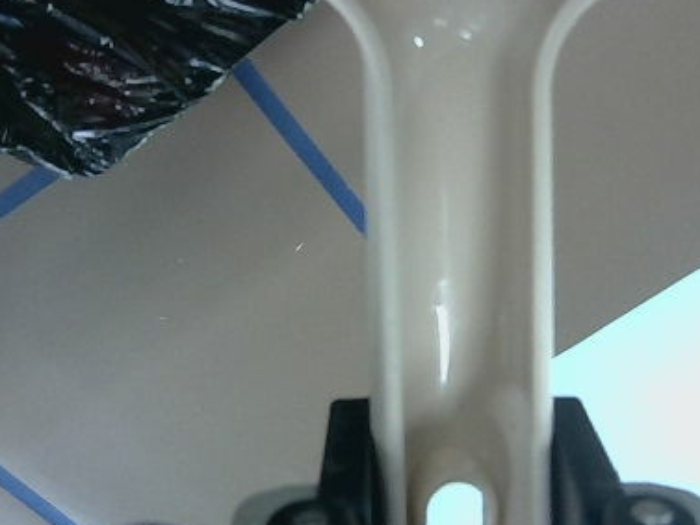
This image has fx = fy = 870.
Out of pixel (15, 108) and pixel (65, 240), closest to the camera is pixel (15, 108).
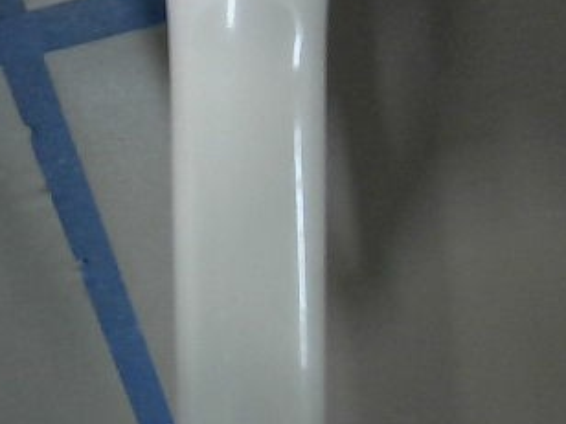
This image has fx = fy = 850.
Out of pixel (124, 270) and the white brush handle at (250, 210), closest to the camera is the white brush handle at (250, 210).
